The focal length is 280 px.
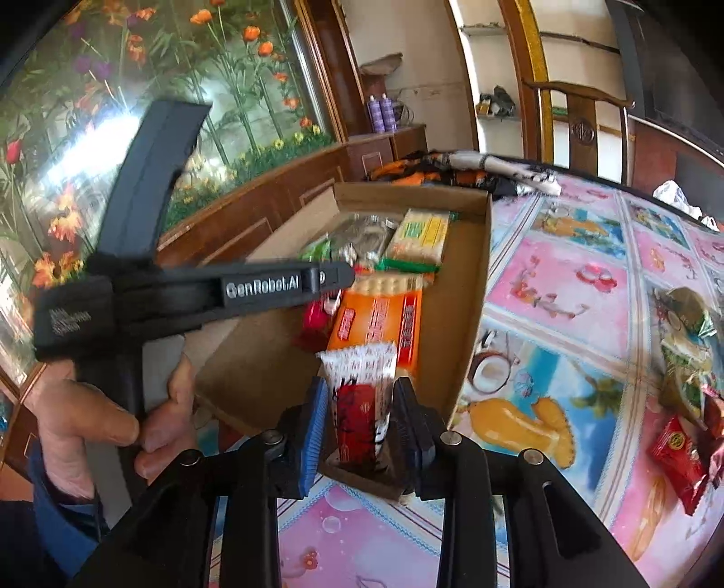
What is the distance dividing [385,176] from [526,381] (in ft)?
1.442

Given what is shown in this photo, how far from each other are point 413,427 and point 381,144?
58.51 inches

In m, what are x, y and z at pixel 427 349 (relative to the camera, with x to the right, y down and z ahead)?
(0.046, 0.025, 0.178)

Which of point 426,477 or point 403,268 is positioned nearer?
point 426,477

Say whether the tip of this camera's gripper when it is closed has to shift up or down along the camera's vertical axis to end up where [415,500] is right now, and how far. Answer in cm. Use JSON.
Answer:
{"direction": "down", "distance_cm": 5.9}

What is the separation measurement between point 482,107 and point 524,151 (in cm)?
30.7

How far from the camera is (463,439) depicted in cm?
7.6

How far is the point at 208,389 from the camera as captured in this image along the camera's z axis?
0.194m

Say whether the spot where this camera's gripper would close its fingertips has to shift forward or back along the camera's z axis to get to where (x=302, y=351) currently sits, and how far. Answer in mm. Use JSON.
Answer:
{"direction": "forward", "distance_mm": 72}

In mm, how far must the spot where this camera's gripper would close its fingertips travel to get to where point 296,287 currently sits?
56

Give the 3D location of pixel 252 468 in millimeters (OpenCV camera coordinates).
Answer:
(-28, 42, 63)

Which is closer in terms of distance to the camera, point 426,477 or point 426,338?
point 426,477

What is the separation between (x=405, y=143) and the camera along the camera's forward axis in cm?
133.2

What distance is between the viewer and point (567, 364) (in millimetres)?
144

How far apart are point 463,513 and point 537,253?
26.5cm

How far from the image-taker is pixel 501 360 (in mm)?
163

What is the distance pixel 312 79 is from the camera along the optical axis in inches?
39.00

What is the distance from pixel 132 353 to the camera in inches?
3.53

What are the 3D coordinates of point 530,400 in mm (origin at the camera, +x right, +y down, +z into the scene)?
(103, 53, 137)

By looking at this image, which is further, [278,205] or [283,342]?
[278,205]

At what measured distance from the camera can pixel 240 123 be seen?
0.877 m

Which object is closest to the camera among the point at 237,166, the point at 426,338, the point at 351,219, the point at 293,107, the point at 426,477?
the point at 426,477

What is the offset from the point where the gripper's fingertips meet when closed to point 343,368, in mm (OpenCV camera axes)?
(-8, -9, 2)

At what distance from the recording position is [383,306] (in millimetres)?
185

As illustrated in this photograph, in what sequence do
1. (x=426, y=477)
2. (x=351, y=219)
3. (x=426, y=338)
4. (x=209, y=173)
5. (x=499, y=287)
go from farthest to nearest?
(x=209, y=173) → (x=351, y=219) → (x=499, y=287) → (x=426, y=338) → (x=426, y=477)

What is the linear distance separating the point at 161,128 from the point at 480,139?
59.96 inches

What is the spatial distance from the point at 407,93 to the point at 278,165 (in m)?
1.010
